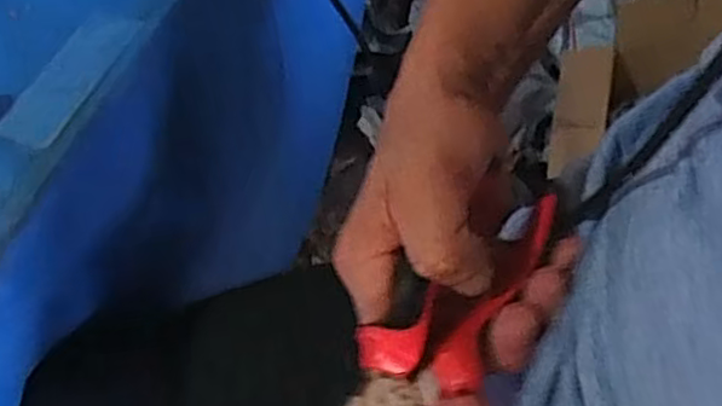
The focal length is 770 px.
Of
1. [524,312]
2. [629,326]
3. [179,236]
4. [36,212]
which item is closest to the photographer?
[629,326]

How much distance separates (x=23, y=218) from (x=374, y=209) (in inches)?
7.77

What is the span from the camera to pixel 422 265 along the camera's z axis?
0.940ft

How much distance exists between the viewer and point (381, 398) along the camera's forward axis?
0.286 m

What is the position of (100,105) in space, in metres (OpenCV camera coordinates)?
(-0.153, -0.057, 0.440)

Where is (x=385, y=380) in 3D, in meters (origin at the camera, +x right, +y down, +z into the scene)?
(0.008, 0.064, 0.289)

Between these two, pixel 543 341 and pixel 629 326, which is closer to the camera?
pixel 629 326

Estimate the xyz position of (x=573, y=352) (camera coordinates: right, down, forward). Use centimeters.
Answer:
(8.0, 5.6, 30.4)

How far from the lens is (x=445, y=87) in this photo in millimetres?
319

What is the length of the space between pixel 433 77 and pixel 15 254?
230mm

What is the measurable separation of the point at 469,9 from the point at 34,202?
0.243 metres

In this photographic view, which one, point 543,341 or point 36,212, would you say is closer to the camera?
point 543,341

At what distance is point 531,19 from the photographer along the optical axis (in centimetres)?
35.0

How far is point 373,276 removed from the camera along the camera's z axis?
30.7cm

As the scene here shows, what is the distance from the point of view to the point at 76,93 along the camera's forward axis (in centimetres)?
43.4

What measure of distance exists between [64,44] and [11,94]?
4.9 cm

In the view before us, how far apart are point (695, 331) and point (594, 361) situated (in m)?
0.048

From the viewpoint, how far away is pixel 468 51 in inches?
13.14

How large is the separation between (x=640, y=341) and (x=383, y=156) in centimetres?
11.1

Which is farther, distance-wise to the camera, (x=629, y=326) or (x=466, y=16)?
(x=466, y=16)

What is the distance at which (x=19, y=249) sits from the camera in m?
0.389

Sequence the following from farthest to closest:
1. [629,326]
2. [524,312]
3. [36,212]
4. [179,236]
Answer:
1. [179,236]
2. [36,212]
3. [524,312]
4. [629,326]

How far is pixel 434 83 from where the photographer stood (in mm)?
320
